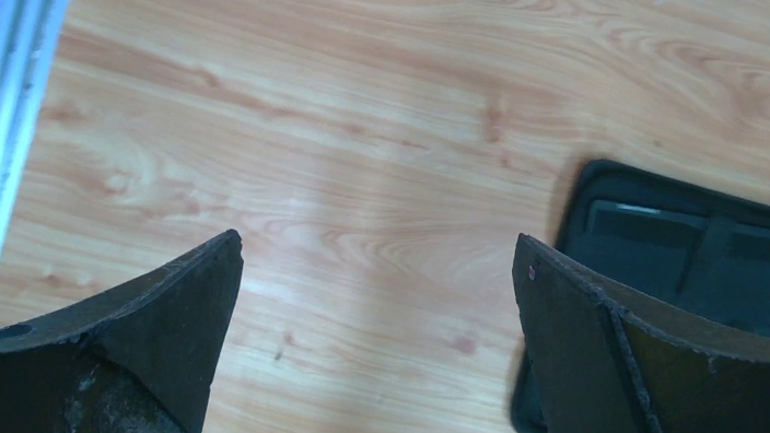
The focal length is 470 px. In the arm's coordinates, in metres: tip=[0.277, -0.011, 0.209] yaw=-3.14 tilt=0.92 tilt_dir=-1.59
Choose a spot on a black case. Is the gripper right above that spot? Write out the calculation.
Black case: at (721, 255)
Spot straight below the gripper: (368, 220)
Error right in the picture ≈ 0.263 m
Error up in the picture ≈ -0.023 m
Picture right, in the arm's axes = (cos(yaw), sin(yaw)) = (cos(-3.14), sin(-3.14)) = (-1.000, -0.002)
Picture up, in the arm's axes = (-sin(yaw), cos(yaw)) = (0.002, -1.000)
Move = error right × picture right + error up × picture up = 0.263 × (-1.000, -0.002) + (-0.023) × (0.002, -1.000) = (-0.263, 0.022) m
New position = tip + move = (0.277, -0.011) + (-0.263, 0.022) = (0.014, 0.011) m
Length of the move = √((-0.263)² + 0.022²) = 0.264 m
Lined up (within 0.02 m)? 0.264 ≥ 0.02, so no
